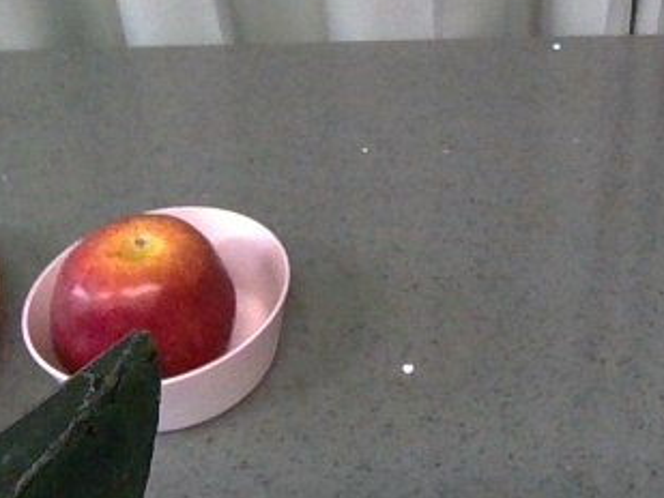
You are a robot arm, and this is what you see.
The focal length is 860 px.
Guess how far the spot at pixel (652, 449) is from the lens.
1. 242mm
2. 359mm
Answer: 2
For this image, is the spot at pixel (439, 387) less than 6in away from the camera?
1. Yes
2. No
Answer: 2
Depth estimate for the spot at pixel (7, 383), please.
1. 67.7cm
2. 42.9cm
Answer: 2
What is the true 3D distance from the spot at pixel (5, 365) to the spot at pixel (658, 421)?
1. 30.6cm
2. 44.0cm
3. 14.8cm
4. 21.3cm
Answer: 1
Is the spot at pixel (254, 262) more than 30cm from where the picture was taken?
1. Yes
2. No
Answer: 1
